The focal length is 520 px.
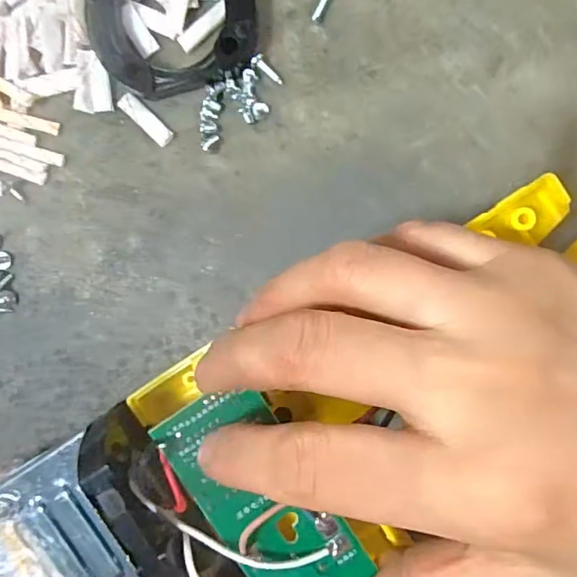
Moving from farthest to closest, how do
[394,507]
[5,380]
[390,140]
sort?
[5,380] > [390,140] > [394,507]

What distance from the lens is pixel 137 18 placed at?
18.4cm

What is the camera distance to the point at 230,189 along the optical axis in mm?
188

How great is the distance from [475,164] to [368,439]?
0.363ft

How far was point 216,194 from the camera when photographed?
18.9cm

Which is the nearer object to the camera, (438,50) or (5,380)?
(438,50)

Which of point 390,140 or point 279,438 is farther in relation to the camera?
point 390,140

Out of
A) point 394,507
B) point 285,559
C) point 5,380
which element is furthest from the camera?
point 5,380

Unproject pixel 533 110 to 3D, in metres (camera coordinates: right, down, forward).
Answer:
(0.085, -0.062, 0.177)

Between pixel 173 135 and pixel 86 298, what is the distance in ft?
0.23

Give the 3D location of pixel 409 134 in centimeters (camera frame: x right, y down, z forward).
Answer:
(4.3, -5.4, 18.1)

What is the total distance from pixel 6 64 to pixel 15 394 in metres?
0.12

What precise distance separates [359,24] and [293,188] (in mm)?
62

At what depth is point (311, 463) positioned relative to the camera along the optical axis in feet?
0.38

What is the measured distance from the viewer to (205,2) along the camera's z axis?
18.6 centimetres

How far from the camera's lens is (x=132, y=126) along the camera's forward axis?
7.52 inches

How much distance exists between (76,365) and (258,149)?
0.351ft

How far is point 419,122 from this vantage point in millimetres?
181

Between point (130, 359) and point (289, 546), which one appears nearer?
point (289, 546)

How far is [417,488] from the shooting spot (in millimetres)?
109

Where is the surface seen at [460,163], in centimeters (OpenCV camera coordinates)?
(6.0, -4.4, 18.0)

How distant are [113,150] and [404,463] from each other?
15.0 cm

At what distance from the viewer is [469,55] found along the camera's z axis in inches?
6.97
